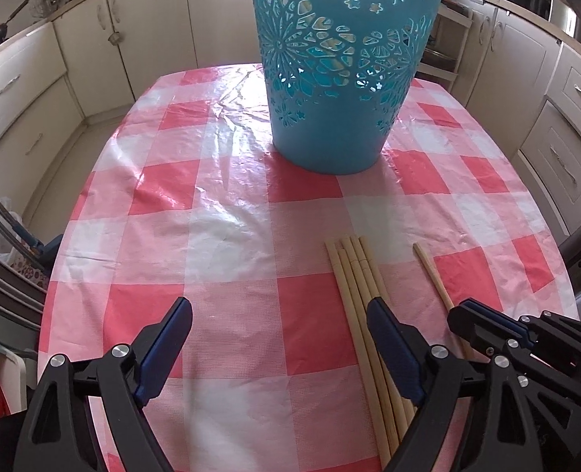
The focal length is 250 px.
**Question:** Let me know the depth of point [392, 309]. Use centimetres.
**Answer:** 13.5 centimetres from the camera.

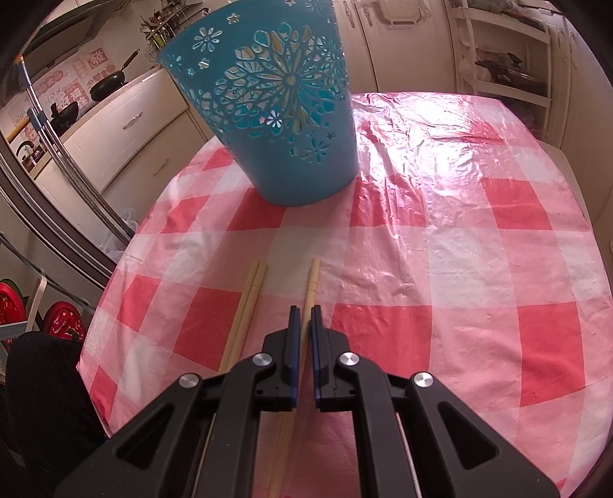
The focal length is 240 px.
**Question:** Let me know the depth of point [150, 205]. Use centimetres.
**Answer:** 105.4 centimetres from the camera.

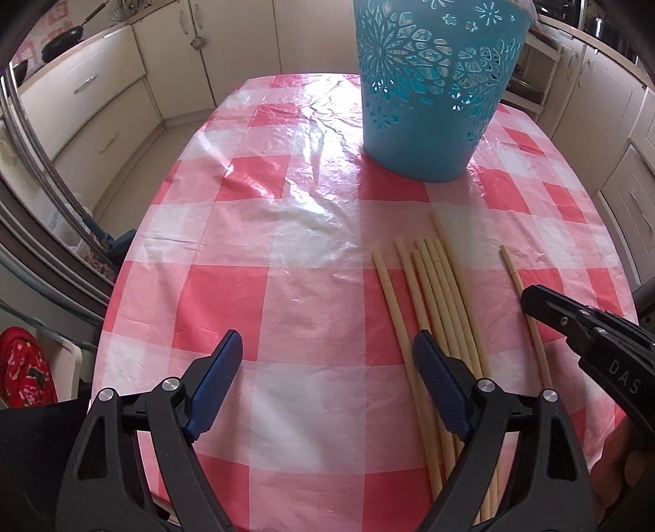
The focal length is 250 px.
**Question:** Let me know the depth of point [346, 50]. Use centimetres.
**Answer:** 76.5 centimetres from the camera.

